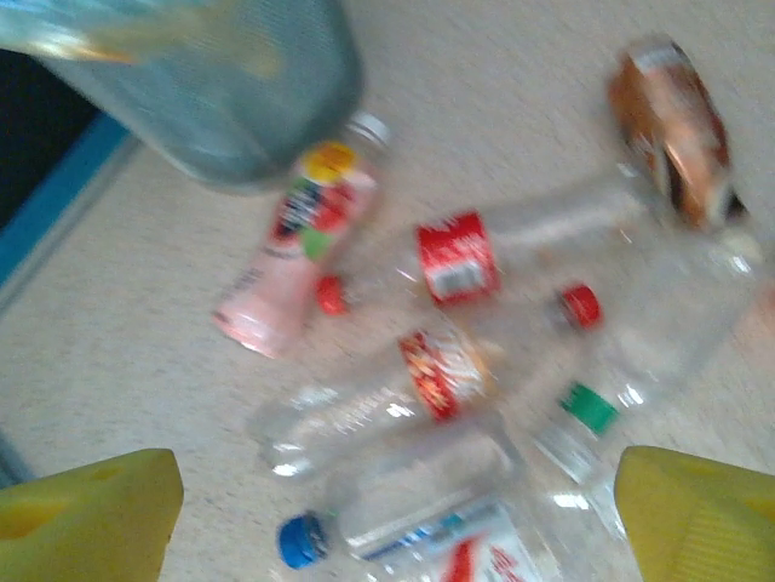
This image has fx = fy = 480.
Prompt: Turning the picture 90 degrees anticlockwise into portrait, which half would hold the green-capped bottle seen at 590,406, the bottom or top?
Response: top

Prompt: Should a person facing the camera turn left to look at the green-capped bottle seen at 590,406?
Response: yes

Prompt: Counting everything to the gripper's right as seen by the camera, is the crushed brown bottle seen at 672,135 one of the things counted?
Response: yes

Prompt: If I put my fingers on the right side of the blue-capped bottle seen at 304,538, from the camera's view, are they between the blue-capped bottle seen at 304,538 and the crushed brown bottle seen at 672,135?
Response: yes

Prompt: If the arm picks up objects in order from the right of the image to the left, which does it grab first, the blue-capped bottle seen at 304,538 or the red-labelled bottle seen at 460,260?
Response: the red-labelled bottle

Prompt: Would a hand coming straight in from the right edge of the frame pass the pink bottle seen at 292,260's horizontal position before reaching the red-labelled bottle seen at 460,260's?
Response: no

